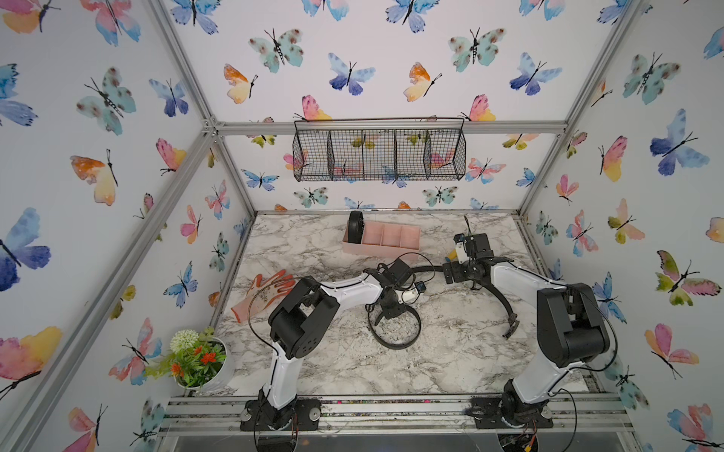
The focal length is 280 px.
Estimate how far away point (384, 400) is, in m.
0.784
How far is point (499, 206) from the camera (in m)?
1.265
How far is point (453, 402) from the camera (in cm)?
78.3
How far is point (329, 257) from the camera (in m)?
1.089
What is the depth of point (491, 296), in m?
0.981
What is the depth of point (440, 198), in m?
1.243
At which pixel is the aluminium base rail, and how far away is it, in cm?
(430, 413), 76.6 cm
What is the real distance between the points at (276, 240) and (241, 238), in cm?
17.9
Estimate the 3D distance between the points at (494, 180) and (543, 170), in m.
0.175
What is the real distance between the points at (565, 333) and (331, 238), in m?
0.843
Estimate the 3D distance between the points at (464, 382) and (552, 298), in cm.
44.4
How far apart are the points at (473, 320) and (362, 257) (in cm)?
44.4
